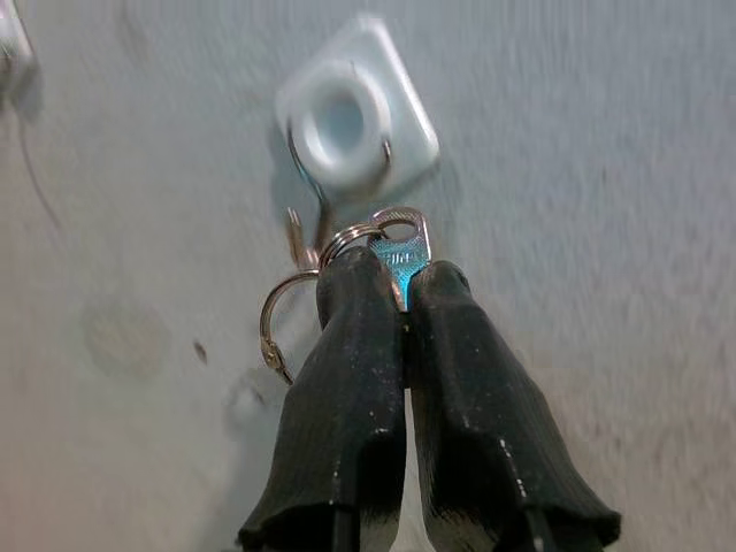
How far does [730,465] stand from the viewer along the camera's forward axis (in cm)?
10.2

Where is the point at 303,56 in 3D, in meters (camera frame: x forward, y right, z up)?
(0.139, -0.019, 0.064)

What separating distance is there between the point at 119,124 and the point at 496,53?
0.532ft

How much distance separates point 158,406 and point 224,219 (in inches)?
4.22

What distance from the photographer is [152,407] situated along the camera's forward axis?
0.735 feet

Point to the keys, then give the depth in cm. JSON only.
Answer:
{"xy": [396, 247], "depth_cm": 12.6}

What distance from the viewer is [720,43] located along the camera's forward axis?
0.089m

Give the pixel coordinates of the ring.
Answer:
(276, 327)

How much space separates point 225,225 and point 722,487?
0.162 m

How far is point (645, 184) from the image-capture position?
0.100m

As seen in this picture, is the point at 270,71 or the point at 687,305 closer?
the point at 687,305

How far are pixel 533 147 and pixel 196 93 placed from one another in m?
0.122

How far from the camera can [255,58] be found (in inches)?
5.92

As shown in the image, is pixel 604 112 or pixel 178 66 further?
pixel 178 66

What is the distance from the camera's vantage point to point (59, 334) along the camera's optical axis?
264 mm

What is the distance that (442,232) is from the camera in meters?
0.127

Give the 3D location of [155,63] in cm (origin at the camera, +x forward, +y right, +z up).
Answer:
(17.8, -8.0, 8.0)

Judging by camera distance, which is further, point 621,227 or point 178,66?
point 178,66

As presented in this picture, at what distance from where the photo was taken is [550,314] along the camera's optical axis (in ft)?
0.384
